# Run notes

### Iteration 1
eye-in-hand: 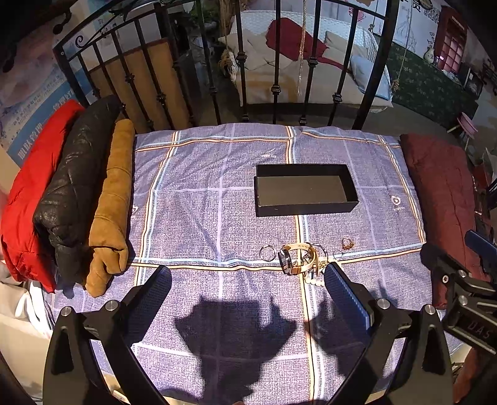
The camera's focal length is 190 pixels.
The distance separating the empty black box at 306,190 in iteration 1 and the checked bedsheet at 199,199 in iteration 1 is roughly 224mm.

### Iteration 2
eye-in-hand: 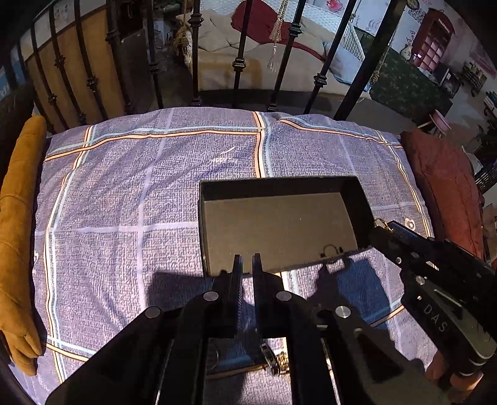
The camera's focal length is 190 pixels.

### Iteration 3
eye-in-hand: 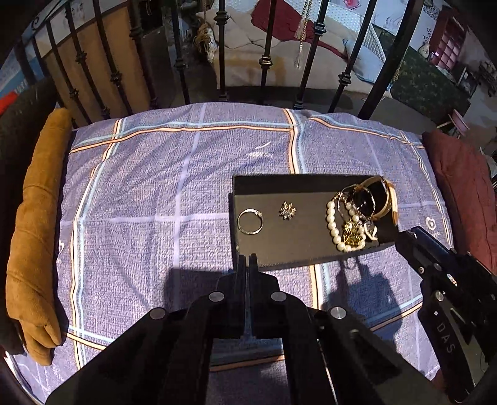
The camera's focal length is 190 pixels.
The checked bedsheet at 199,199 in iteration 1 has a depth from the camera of 382mm.

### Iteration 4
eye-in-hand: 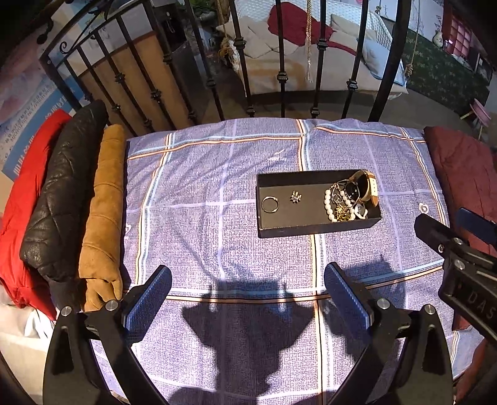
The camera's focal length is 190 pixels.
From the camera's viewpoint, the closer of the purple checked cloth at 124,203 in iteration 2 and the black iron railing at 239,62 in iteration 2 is the purple checked cloth.
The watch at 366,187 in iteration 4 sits 265mm from the camera.
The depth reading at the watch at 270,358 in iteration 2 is 140mm.
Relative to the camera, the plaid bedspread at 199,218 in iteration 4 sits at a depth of 323mm.
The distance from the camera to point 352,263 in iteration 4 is 266mm.
